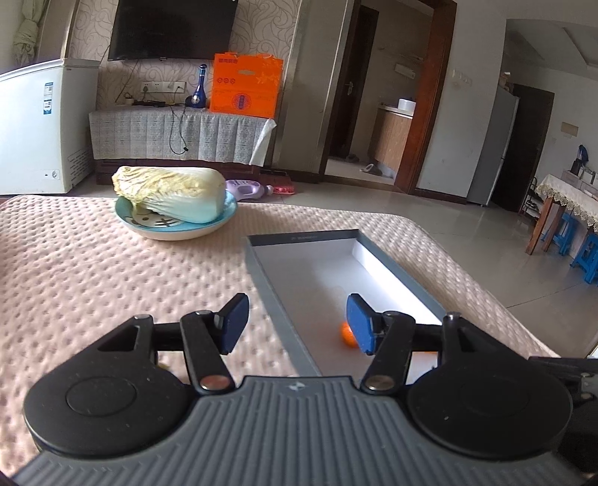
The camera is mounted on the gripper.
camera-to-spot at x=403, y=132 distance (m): 2.8
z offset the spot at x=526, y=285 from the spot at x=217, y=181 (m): 1.1
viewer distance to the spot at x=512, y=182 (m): 3.1
